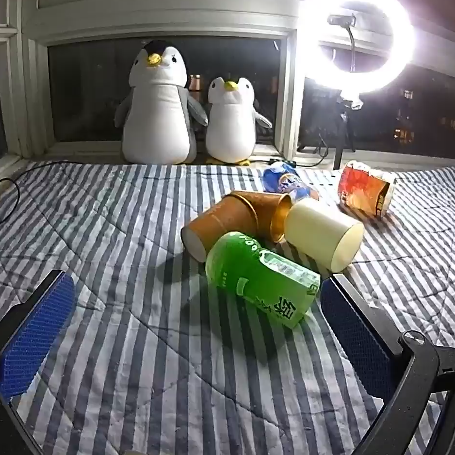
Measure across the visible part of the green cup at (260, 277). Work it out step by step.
Physical size ≈ 5.9 cm
Edge pixels: (247, 301), (275, 252)
Size in the image = √((275 - 247)² + (301 - 252)²) = 56 px
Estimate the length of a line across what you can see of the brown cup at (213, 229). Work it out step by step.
Physical size ≈ 10.3 cm
Edge pixels: (183, 245), (253, 209)
Size in the image = √((253 - 183)² + (245 - 209)²) = 79 px
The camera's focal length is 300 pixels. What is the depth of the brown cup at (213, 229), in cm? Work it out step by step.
Distance = focal length × physical size / size in the image = 300 × 10.3 / 79 = 39.1 cm
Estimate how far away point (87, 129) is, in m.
0.819
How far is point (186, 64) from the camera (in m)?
0.717
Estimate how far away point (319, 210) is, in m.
0.373
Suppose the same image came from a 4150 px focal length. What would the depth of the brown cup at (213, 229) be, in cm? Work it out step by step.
Distance = focal length × physical size / size in the image = 4150 × 10.3 / 79 = 541.1 cm
